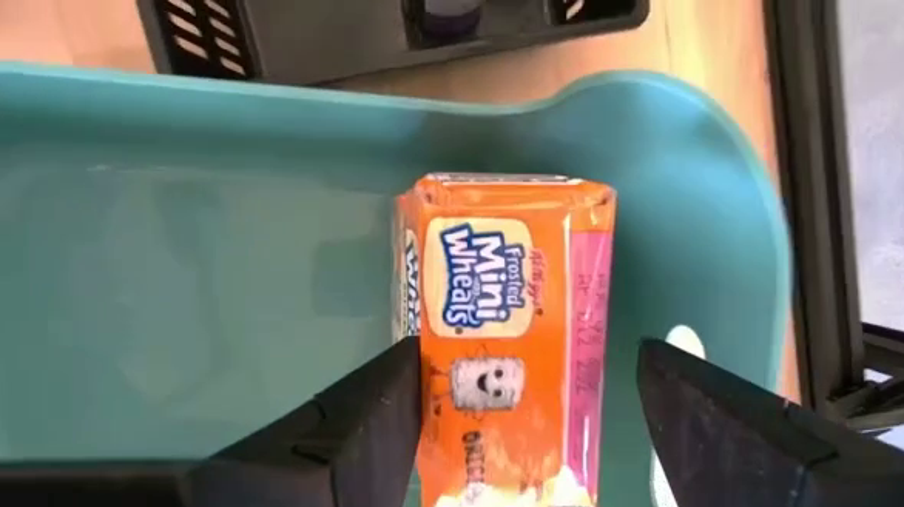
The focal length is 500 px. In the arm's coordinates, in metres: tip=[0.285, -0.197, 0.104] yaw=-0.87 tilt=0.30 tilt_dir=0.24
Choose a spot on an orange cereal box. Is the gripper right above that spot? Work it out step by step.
Orange cereal box: pixel (500, 236)
Where the gripper would land: (537, 360)
Error right in the picture ~ -0.010 m
Error up in the picture ~ 0.027 m
Picture right, in the arm's axes = (cos(yaw), sin(yaw)) = (cos(-0.87), sin(-0.87)) = (0.645, -0.764)
Picture up, in the arm's axes = (-sin(yaw), cos(yaw)) = (0.764, 0.645)
Move = error right * picture right + error up * picture up = -0.010 * (0.645, -0.764) + 0.027 * (0.764, 0.645) = (0.014, 0.025) m
New position = tip + move = (0.285, -0.197) + (0.014, 0.025) = (0.299, -0.172) m
Distance to move = sqrt(0.014**2 + 0.025**2) = 0.029 m
Lined up (within 0.02 m)? 0.029 >= 0.02, so no
